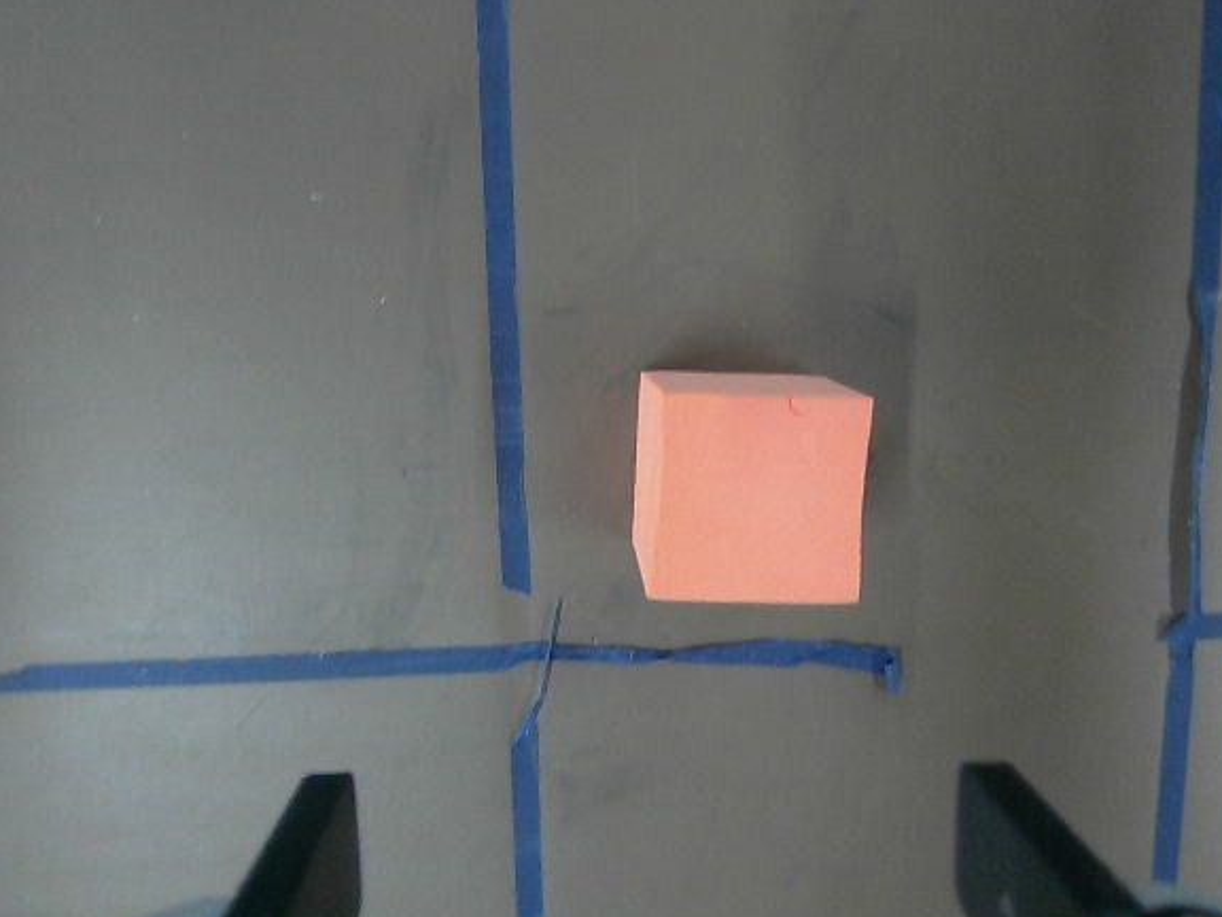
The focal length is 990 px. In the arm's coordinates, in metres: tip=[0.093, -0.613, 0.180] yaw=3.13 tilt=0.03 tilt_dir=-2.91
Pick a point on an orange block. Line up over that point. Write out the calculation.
Orange block: at (749, 474)
Spot straight below the gripper: (601, 555)
Error right in the image ≈ 0.040 m
Error up in the image ≈ 0.035 m
Image right, in the arm's axes = (cos(yaw), sin(yaw)) = (cos(3.13), sin(3.13)) = (-1.000, 0.012)
Image up, in the arm's axes = (-sin(yaw), cos(yaw)) = (-0.012, -1.000)
Move = error right · image right + error up · image up = 0.040 · (-1.000, 0.012) + 0.035 · (-0.012, -1.000) = (-0.040, -0.035) m
New position = tip + move = (0.093, -0.613) + (-0.040, -0.035) = (0.053, -0.648) m
Distance to move = √((-0.040)² + (-0.035)²) = 0.053 m
Lined up to begin with (within 0.02 m)? 0.053 ≥ 0.02, so no
